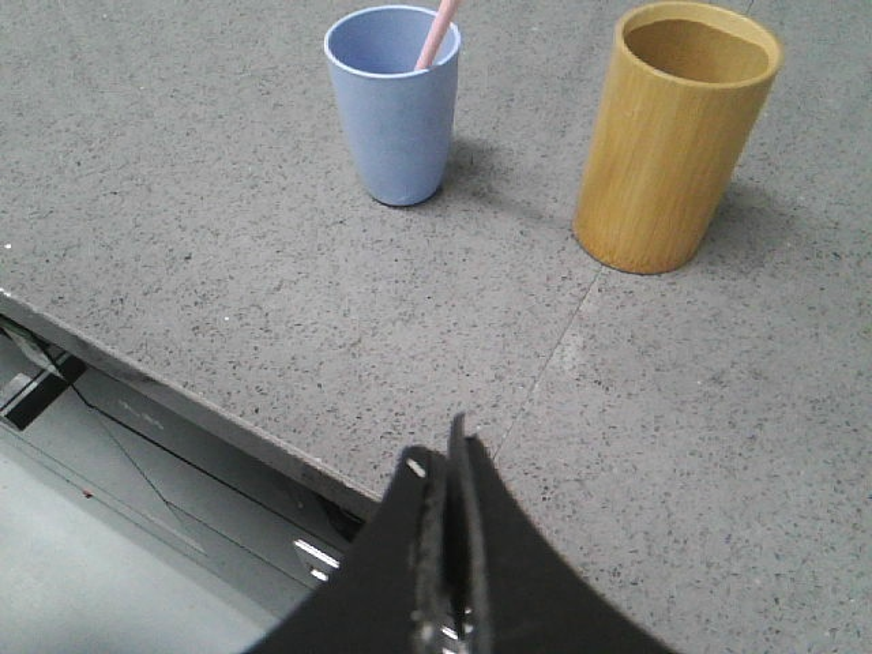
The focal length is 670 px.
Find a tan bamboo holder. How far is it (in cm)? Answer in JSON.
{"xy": [695, 67], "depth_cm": 37.8}
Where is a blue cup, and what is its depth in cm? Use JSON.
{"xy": [395, 105], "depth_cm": 37.7}
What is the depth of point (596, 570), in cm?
30.3
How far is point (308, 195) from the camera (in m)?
0.464
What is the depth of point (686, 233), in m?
0.390
